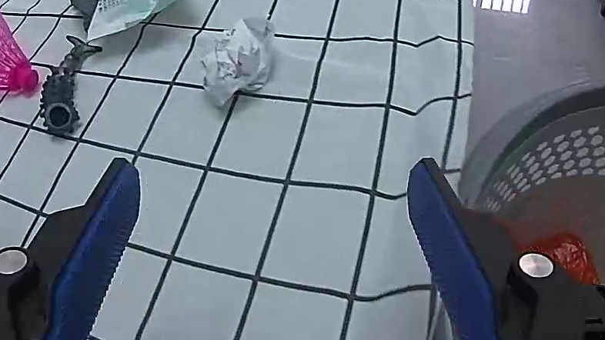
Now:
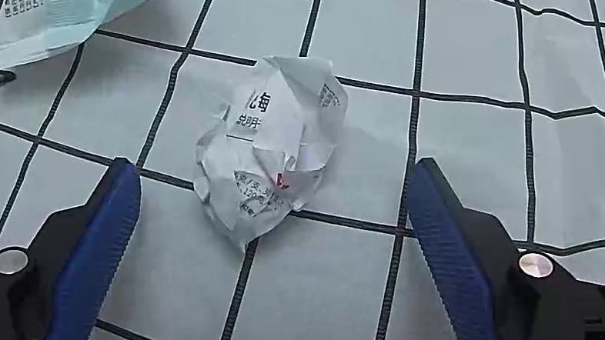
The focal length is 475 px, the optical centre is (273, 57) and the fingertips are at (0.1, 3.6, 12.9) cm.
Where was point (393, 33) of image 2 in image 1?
[318, 11]
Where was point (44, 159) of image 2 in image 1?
[120, 84]
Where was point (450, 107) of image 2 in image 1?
[346, 44]
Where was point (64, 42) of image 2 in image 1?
[133, 19]
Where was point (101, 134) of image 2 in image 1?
[153, 69]
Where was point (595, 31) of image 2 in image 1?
out of view
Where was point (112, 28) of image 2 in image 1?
[160, 19]
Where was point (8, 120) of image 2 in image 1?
[98, 69]
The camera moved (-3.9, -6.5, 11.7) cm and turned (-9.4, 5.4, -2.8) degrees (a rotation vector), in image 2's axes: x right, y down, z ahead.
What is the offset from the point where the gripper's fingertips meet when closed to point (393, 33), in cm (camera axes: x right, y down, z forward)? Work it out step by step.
In image 1: (318, 11)
Lens distortion: small
Corrected for the turn = (318, 11) rotated by (9.4, -5.4, 2.8) degrees = (278, -68)
Shift in x = 278 - 393 = -115 px
Pixels from centre = 278 - 273 = 5 px
Depth = (focal length · move right - pixels from centre · move ahead) / shift = (475 · (-3.9) - 5 · 11.7) / (-115) = (-1852.5 - 58.5) / (-115) = -1911 / (-115) = 16.6 cm
Right of the camera = (x - centre x) · depth / focal length = (393 - 273) · 16.6 / 475 = 4.2 cm
Down from the camera = (y - centre y) · depth / focal length = (33 - 57) · 16.6 / 475 = -0.8 cm
From the fingertips = (right, down, depth) - fingertips = (4.2, -0.8, 16.6) - (0.1, 3.6, 12.9) = (4.1, -4.4, 3.7) cm
Would the fingertips close on that exact spot? no
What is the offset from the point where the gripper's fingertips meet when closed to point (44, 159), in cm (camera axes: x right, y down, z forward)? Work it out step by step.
In image 1: (120, 84)
Lens distortion: large, but it has little effect on this depth
Corrected for the turn = (120, 84) rotated by (9.4, -5.4, 2.8) degrees = (69, -4)
Shift in y = -4 - 159 = -163 px
Pixels from centre = -4 - 57 = -61 px
Depth = (focal length · move down - pixels from centre · move ahead) / shift = (475 · (-6.5) - (-61) · 11.7) / (-163) = (-3087.5 - (-713.7)) / (-163) = -2373.8 / (-163) = 14.6 cm
Right of the camera ≈ -7.8 cm
Down from the camera ≈ 3.5 cm
From the fingertips = (right, down, depth) - fingertips = (-7.8, 3.5, 14.6) - (0.1, 3.6, 12.9) = (-7.9, -0.1, 1.7) cm
Would the fingertips close on that exact spot? no
